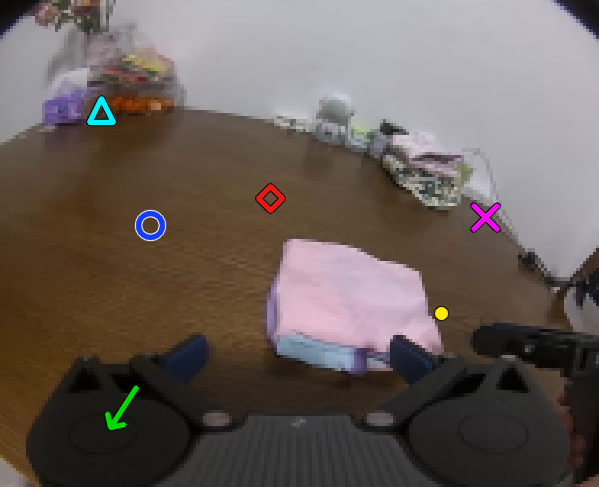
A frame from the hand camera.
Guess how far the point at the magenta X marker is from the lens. Around 23.7 inches
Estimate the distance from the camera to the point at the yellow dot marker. Around 11.0 inches
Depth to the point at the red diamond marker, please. Around 14.0 inches
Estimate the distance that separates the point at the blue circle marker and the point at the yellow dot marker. Around 13.0 inches
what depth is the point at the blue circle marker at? Around 10.3 inches
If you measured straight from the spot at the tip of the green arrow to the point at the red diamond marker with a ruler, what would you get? Around 13.2 inches
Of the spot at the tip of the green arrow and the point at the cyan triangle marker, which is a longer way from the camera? The point at the cyan triangle marker
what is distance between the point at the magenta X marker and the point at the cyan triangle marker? Around 40.9 inches
